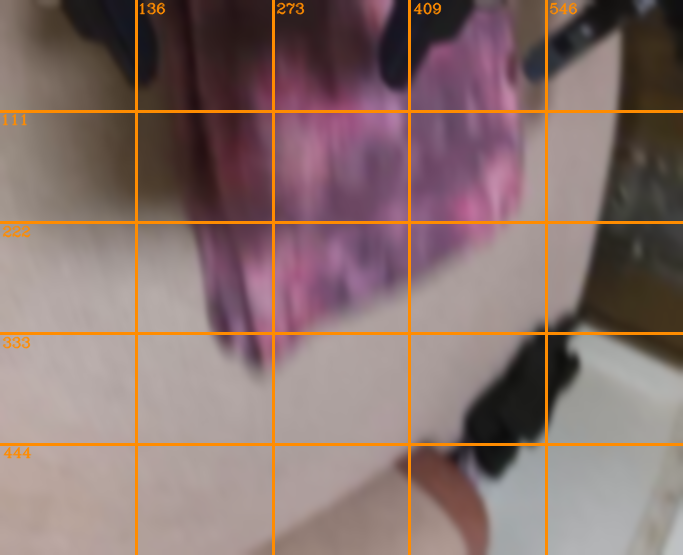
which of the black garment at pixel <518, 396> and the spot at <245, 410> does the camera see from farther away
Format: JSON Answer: {"answer": "black garment at pixel <518, 396>"}
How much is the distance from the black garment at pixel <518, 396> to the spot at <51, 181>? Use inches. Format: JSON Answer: {"answer_in": 24.6}
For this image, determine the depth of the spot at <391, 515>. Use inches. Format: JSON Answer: {"answer_in": 19.4}
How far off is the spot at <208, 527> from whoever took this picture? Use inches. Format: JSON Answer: {"answer_in": 11.8}
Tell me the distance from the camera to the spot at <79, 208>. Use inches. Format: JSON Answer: {"answer_in": 5.0}
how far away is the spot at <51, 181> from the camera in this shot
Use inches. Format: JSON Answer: {"answer_in": 4.6}
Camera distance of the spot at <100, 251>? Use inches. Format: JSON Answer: {"answer_in": 5.5}
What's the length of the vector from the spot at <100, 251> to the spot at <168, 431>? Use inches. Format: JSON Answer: {"answer_in": 4.6}
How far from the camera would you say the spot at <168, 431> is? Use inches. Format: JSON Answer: {"answer_in": 8.3}
